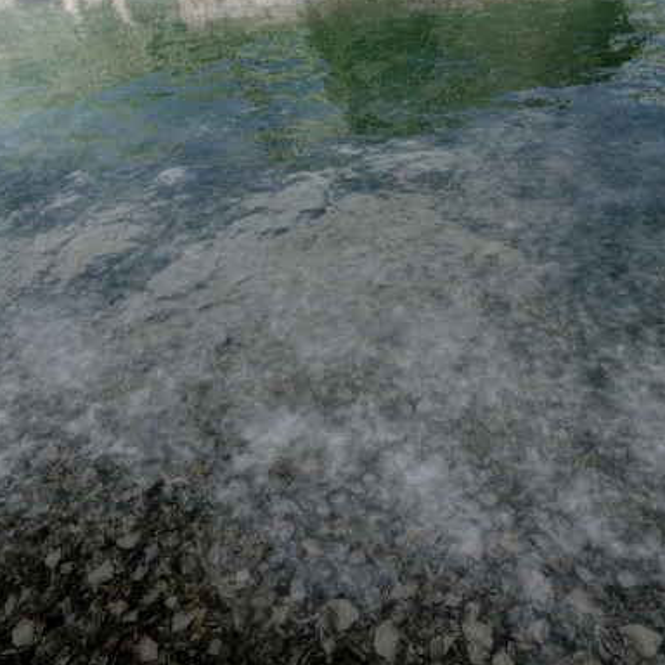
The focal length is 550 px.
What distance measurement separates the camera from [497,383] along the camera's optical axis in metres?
6.83

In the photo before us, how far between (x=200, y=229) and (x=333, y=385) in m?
4.57

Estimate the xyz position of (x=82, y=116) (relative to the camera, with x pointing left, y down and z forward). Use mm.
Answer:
(6533, -5698, 14050)

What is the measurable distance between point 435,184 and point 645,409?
5.36m

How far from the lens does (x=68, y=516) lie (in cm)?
630

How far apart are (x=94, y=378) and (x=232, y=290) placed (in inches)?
91.7

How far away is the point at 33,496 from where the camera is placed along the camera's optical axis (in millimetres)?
6520

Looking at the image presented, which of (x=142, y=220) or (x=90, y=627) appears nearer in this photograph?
(x=90, y=627)

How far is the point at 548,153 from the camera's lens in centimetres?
1007

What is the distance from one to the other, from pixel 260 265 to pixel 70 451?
3832 millimetres

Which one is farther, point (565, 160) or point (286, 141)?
point (286, 141)

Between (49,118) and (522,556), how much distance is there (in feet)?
48.9

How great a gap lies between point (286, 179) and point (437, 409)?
611 centimetres

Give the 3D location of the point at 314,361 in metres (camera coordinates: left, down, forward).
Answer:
(0.23, 0.32, 7.54)

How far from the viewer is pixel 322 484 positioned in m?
6.17

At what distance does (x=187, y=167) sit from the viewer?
11.6 meters

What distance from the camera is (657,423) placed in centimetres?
618

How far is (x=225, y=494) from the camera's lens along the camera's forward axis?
6.25 m

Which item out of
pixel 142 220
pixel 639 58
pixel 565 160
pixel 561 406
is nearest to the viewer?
pixel 561 406

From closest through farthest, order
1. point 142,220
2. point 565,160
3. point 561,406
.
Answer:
point 561,406 < point 565,160 < point 142,220

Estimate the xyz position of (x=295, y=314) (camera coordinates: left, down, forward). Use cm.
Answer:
(54, -32, 826)

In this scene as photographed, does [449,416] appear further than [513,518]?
Yes

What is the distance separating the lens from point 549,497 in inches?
225
